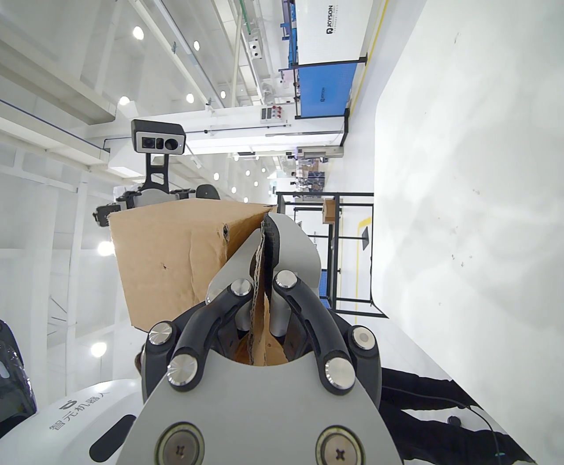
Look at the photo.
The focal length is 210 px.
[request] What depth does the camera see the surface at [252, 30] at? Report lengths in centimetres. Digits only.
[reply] 413.4
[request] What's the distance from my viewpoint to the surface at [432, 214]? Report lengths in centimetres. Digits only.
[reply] 33.5
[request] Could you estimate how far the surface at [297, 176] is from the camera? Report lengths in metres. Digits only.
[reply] 5.396
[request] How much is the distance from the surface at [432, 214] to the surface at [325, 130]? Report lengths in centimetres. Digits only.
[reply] 396.5
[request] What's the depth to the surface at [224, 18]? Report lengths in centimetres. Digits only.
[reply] 400.9
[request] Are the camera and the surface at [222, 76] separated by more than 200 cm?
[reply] Yes
